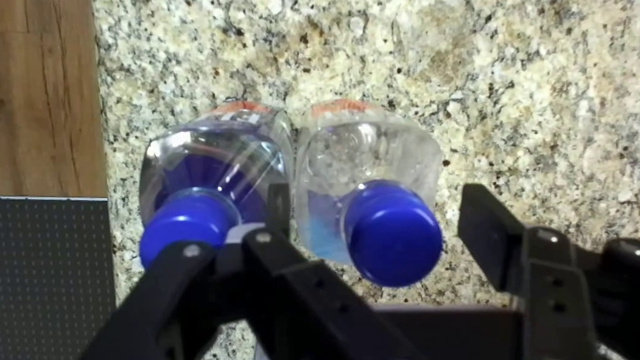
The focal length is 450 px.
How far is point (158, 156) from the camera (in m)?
0.176
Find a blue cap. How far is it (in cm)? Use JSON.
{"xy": [390, 225], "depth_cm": 13.6}
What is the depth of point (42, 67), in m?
1.128
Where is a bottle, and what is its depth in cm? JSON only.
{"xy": [369, 156], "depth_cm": 17.2}
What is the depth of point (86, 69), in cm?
112.8
